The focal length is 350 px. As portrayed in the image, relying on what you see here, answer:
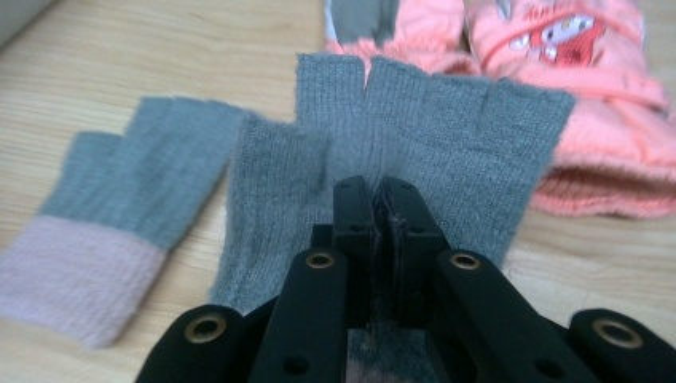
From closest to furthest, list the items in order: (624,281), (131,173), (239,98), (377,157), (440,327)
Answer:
(440,327), (377,157), (624,281), (131,173), (239,98)

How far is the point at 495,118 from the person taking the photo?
10.0 cm

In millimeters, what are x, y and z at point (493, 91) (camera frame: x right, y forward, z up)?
(45, 100, 29)

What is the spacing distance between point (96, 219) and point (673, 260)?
303 millimetres

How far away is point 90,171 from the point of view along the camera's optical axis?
0.686ft

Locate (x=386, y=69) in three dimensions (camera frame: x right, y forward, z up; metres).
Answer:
(0.016, 0.114, 0.040)

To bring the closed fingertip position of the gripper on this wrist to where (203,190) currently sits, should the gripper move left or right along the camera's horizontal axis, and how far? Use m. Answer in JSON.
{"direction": "left", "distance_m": 0.086}

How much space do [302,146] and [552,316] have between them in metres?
0.147

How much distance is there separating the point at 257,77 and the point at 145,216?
0.131m

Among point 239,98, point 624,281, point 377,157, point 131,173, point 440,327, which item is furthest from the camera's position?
point 239,98

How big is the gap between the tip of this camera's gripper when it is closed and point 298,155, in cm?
2.8

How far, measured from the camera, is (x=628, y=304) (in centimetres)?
16.6

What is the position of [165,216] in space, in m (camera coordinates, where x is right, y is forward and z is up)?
(-0.094, 0.189, -0.014)

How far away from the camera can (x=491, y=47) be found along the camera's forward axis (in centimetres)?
22.2

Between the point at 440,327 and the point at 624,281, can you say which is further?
the point at 624,281

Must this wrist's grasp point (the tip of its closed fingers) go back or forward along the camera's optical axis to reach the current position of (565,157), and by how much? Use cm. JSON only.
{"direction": "forward", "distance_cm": 4.0}

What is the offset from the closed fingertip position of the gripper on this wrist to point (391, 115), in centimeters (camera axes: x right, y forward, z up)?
(0.9, 0.1, 3.1)

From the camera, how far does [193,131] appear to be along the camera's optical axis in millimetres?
221

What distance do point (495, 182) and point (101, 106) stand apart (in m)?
0.275

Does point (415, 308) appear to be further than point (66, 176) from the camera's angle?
No

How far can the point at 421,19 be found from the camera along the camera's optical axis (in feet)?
0.726

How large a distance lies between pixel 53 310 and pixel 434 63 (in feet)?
0.737

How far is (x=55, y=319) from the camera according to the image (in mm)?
162

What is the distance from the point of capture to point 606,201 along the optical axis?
176 millimetres

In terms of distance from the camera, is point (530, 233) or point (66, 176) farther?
point (66, 176)

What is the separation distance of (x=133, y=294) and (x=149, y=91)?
0.527 feet

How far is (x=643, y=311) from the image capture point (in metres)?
0.164
